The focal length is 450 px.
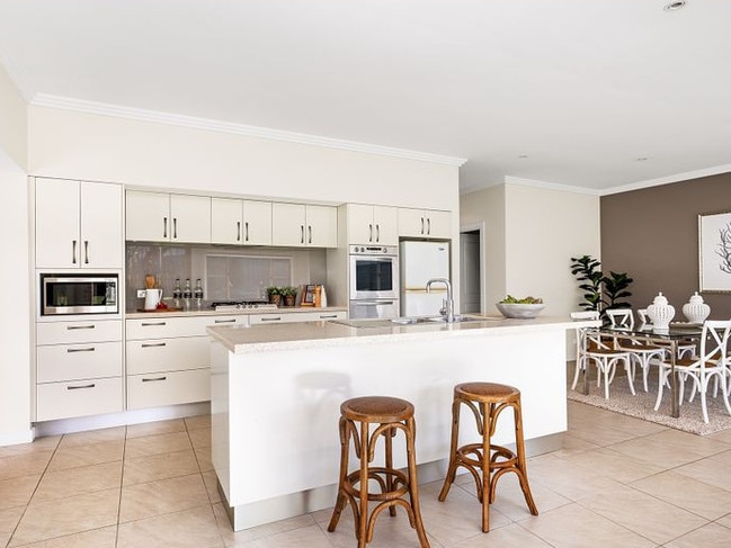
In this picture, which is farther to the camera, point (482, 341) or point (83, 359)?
point (83, 359)

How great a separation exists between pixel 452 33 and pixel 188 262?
333 cm

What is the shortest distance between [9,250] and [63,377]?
1051mm

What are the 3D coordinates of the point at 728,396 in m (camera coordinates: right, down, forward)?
(3.77, 1.28, 4.70)

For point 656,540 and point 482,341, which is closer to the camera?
point 656,540

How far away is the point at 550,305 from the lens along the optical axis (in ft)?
21.9

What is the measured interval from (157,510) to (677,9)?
387 cm

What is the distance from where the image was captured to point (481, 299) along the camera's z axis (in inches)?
264

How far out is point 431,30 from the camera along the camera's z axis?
261 cm

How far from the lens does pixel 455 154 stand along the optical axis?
203 inches

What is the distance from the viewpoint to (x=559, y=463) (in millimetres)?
3043

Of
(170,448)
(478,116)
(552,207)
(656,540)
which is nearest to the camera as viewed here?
(656,540)

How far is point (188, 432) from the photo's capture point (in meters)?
3.68

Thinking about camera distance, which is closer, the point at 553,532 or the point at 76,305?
the point at 553,532

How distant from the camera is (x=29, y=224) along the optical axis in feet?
11.3

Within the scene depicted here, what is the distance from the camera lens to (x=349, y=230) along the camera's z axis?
471 centimetres

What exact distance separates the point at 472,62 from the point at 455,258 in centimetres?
266

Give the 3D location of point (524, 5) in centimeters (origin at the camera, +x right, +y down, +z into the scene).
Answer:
(83, -141, 236)

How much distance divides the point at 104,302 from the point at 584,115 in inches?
173

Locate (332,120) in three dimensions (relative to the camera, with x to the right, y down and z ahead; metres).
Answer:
(-0.29, -1.38, 4.05)

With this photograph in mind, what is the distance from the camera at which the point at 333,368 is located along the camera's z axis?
2.50m

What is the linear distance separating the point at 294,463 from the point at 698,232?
19.9 ft

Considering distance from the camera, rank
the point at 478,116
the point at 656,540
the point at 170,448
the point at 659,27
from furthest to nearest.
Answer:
the point at 478,116, the point at 170,448, the point at 659,27, the point at 656,540
